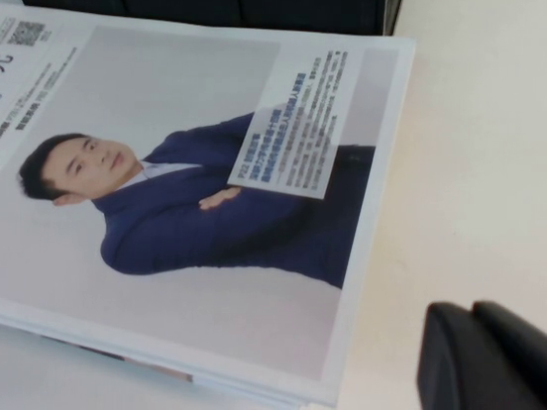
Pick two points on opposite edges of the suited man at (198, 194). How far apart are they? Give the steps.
Actual size: about 18.4 cm
Edge pixels: (22, 185), (360, 204)
Size in the image = sqrt((360 - 22)^2 + (204 - 185)^2) = 339 px
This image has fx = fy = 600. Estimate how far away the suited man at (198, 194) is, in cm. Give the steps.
Depth = focal length * actual size / size in the image = 600 * 18.4 / 339 = 32.6 cm
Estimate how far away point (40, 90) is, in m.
0.385
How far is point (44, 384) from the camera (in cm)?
31.1
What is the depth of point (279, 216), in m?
0.295
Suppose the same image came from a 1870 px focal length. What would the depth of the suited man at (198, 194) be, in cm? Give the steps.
Depth = focal length * actual size / size in the image = 1870 * 18.4 / 339 = 101.5 cm
